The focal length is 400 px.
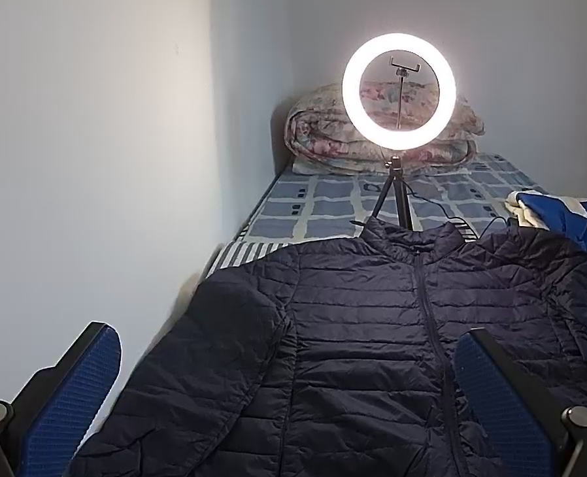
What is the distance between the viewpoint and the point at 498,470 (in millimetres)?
315

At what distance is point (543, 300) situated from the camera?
2.008 ft

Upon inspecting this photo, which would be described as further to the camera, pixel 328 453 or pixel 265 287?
pixel 265 287

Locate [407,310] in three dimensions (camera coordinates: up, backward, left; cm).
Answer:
(-12.4, -65.3, -19.5)

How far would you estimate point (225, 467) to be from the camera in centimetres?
38.5

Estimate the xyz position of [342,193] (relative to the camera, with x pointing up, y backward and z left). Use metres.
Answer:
(0.147, -1.297, -0.163)

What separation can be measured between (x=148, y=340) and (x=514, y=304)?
629 mm

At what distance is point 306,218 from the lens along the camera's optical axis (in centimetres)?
110.9

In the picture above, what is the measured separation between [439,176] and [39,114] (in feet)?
4.613

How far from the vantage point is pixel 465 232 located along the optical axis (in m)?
0.971

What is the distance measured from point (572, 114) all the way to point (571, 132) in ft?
0.305

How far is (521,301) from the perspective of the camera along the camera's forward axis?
0.626m

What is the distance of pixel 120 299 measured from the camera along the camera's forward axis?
1.702ft

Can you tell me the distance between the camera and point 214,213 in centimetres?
89.2

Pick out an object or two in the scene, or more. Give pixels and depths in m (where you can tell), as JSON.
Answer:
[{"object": "dark navy quilted puffer jacket", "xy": [368, 376], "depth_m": 0.503}, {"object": "tripod", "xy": [399, 92]}]

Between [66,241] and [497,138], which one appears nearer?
[66,241]

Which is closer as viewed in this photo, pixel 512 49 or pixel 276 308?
pixel 276 308

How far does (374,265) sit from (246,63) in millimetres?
682
